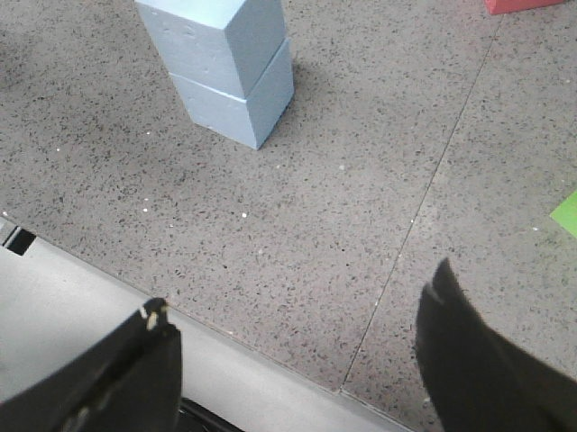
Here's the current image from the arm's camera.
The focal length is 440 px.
Relative to my fingertips, how far to the side is the block @ (219,44)? left 4.0 cm
How far ahead of the fingertips, along the gripper's axis, is the block @ (219,44)? 16.1 cm
